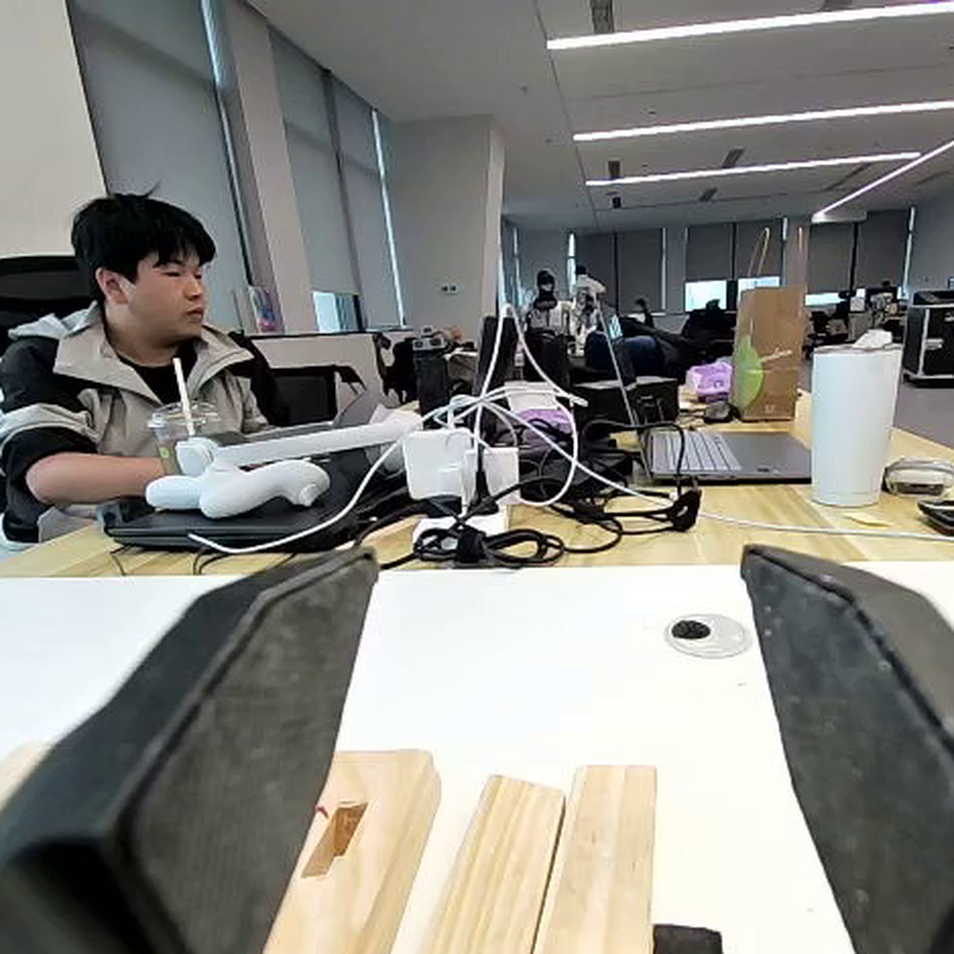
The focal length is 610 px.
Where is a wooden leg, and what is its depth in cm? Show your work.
Pixel: (592, 930)
Opposite edges: (554, 870), (652, 873)
Span in pixels = √((652 − 554)² + (873 − 870)²) = 98 px
Real span ≈ 3.4 cm
Depth = focal length × real span / span in pixels = 610 × 3.4 / 98 = 21.2 cm
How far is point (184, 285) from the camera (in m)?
1.025
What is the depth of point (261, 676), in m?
0.068
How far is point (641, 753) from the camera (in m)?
0.306
